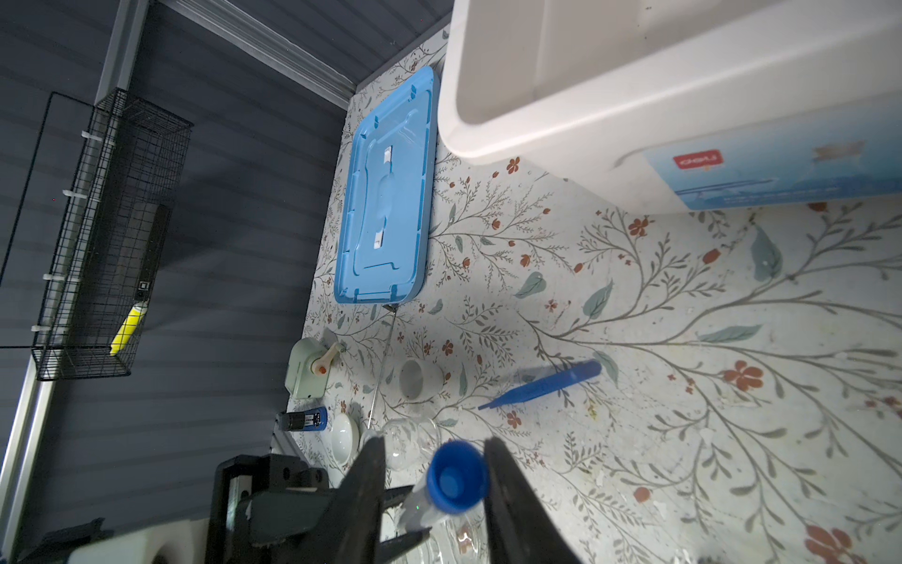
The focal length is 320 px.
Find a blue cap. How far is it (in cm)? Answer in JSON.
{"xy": [458, 471], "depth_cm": 8.0}
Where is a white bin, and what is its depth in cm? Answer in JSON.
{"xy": [606, 89], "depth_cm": 9.1}
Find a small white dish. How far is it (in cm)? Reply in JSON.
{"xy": [346, 435], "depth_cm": 46.9}
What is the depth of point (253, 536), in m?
0.15
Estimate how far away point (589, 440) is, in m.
0.24
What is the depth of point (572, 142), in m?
0.13
